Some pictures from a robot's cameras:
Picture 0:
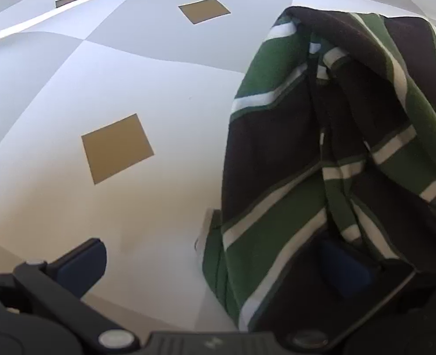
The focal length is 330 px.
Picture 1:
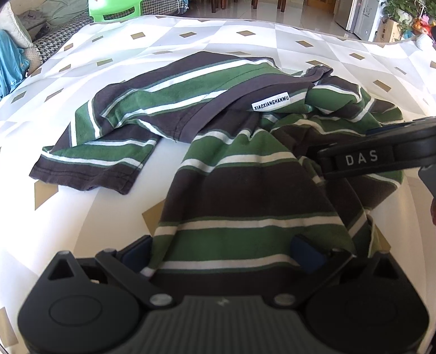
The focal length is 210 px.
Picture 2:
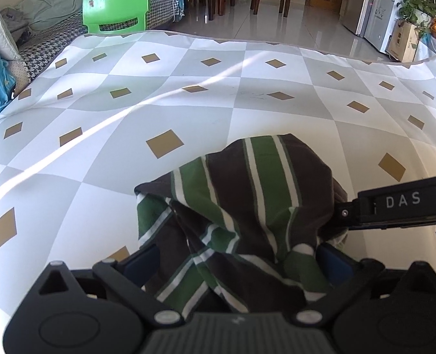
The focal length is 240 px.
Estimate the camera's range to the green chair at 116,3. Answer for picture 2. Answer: approx. 65 cm
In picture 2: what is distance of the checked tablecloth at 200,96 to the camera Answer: approx. 42 cm
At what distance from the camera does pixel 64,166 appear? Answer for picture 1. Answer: approx. 21 cm
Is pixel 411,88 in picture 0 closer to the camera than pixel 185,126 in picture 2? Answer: yes
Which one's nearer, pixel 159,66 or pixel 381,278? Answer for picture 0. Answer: pixel 381,278
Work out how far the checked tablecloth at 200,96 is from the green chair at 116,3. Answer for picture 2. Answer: approx. 64 cm
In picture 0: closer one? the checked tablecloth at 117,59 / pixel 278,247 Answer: pixel 278,247
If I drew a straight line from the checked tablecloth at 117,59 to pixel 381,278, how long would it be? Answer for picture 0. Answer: approx. 25 cm
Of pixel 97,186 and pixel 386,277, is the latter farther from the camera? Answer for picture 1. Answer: no
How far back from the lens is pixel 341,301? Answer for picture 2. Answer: approx. 6 cm
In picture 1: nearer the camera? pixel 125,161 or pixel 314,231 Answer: pixel 314,231
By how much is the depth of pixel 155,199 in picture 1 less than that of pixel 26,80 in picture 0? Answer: 5 cm
